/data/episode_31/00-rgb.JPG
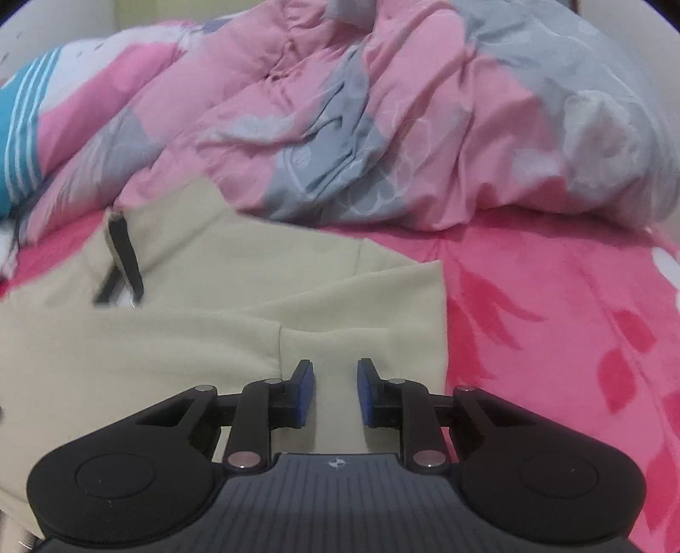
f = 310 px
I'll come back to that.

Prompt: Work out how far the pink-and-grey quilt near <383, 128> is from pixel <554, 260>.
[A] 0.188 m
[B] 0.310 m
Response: [A] 0.188 m

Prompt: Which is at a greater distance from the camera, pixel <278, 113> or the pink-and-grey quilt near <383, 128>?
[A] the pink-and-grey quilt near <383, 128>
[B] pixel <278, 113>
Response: [B] pixel <278, 113>

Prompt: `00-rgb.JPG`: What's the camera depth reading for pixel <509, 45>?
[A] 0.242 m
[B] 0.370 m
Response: [A] 0.242 m

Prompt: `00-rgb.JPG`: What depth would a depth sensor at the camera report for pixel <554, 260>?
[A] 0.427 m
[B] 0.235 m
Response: [B] 0.235 m

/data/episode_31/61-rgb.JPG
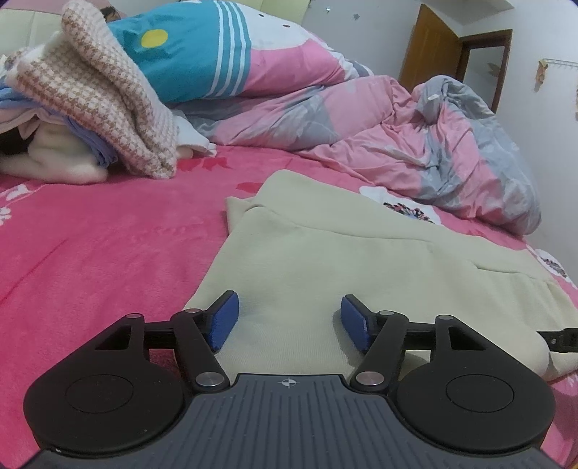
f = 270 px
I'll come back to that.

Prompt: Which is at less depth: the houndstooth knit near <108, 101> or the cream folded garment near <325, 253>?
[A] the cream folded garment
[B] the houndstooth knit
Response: [A] the cream folded garment

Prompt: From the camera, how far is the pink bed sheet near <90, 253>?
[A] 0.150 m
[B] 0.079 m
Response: [A] 0.150 m

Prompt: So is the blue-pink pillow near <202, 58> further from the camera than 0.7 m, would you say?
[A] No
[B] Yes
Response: [A] No

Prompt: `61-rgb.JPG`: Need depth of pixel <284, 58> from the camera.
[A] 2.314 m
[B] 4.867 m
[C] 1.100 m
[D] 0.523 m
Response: [D] 0.523 m

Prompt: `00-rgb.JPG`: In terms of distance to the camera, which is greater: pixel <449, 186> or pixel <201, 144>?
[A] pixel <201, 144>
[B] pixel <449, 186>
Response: [A] pixel <201, 144>

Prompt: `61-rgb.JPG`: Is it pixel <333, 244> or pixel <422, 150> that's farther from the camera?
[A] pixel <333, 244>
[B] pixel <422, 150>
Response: [B] pixel <422, 150>

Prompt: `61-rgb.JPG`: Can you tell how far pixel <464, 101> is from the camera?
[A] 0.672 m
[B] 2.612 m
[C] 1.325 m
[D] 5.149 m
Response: [A] 0.672 m

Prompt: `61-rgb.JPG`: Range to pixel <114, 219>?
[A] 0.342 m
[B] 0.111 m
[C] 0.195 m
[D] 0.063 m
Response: [C] 0.195 m

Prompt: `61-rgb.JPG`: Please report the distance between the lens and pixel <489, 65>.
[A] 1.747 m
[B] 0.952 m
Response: [A] 1.747 m

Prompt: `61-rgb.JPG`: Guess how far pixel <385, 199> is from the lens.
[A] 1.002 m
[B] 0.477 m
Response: [B] 0.477 m

